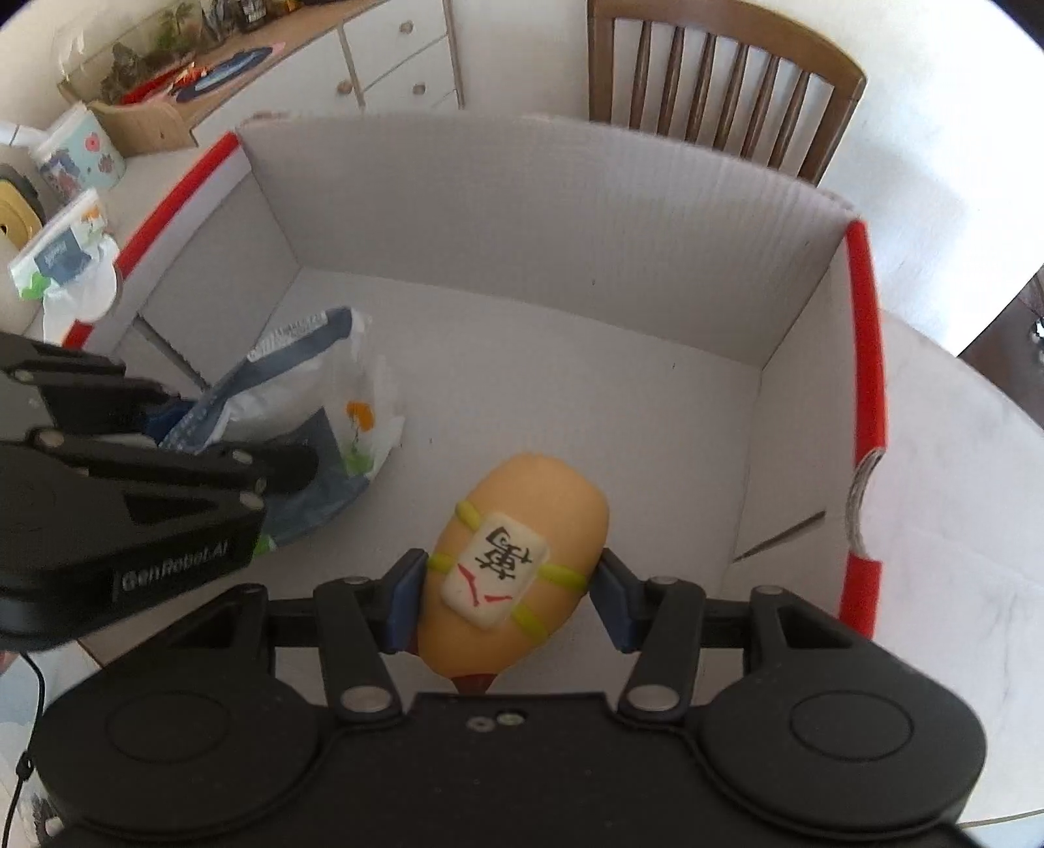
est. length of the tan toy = 6.5 cm
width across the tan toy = 4.0 cm
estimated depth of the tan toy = 11.6 cm
